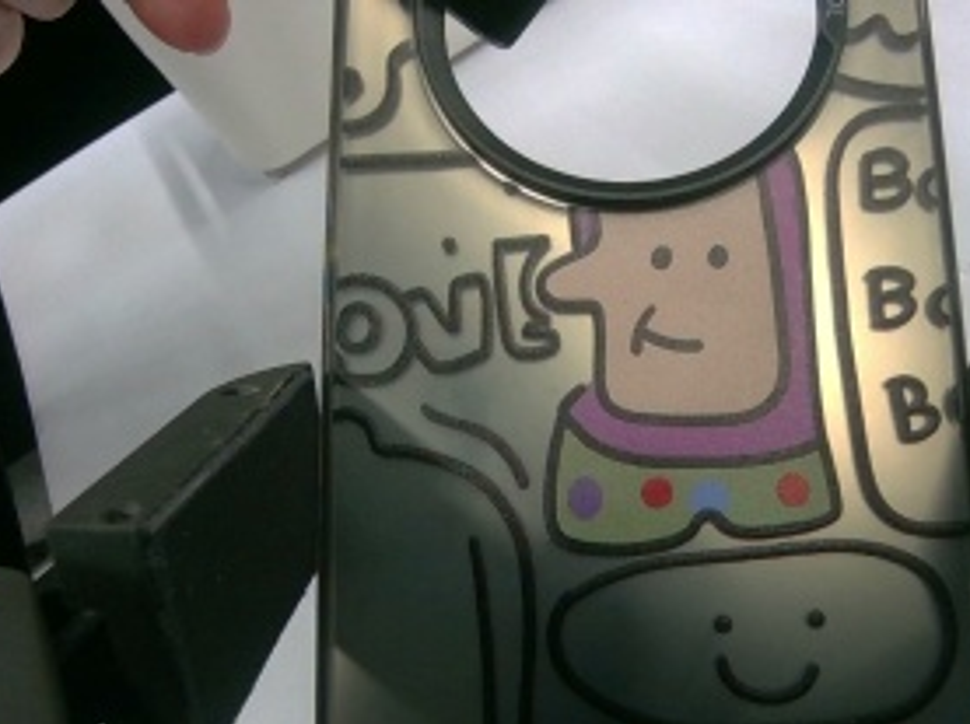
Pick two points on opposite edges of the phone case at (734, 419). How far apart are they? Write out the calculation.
Physical size ~ 7.7 cm
Edges: (327, 419), (957, 419)
Apparent size = 957 - 327 = 630 px
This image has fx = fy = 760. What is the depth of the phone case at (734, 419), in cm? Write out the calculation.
Depth = focal length * physical size / apparent size = 760 * 7.7 / 630 = 9.3 cm
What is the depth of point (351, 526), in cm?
9.3
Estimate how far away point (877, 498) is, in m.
0.090
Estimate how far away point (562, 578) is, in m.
0.092
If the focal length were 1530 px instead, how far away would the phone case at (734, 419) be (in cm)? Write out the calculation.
Depth = focal length * physical size / apparent size = 1530 * 7.7 / 630 = 18.7 cm
